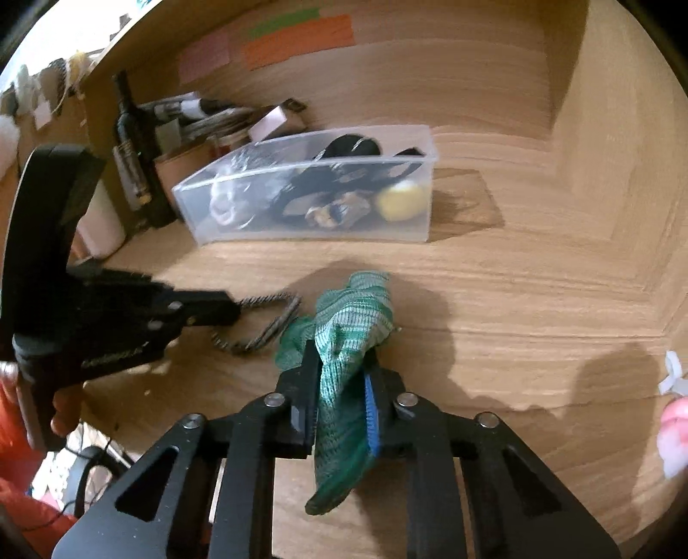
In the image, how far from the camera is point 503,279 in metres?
0.16

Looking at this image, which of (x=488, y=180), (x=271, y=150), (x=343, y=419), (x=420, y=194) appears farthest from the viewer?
(x=271, y=150)

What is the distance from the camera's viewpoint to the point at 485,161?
35.2cm

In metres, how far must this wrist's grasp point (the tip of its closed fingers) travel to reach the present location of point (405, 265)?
0.09

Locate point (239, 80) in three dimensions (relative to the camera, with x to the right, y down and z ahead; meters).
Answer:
(-0.188, -0.387, 0.365)

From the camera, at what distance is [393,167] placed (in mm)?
168

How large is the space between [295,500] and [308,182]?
20.4 cm

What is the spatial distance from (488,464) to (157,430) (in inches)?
6.43

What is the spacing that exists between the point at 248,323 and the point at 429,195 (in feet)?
0.51

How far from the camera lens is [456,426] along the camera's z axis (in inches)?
2.65

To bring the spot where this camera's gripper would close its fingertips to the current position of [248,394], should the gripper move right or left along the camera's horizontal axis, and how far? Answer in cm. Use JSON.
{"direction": "left", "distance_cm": 4.9}

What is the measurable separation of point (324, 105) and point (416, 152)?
0.28 metres

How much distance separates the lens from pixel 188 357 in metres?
0.15

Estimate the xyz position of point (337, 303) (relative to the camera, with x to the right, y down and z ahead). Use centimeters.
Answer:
(0.0, 0.8, 11.9)

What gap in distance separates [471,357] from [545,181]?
1.123 ft

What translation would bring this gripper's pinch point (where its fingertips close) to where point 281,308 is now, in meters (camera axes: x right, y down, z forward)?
(-0.040, -0.020, 0.047)

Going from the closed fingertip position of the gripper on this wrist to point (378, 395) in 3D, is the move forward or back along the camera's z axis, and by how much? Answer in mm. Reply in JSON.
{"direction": "back", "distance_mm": 50}

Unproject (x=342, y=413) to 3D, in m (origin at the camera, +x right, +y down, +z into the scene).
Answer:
(0.001, 0.045, 0.085)

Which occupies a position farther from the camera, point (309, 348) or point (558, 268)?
point (558, 268)

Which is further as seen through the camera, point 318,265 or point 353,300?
point 318,265

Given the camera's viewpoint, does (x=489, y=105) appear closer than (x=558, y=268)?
No

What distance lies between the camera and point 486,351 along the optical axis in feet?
0.41

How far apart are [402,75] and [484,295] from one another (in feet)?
1.19

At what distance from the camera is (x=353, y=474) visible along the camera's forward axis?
0.236ft

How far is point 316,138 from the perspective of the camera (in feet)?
1.01

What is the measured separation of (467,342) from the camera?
0.13m

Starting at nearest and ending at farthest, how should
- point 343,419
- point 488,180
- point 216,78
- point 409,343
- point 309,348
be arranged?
point 343,419
point 309,348
point 409,343
point 488,180
point 216,78
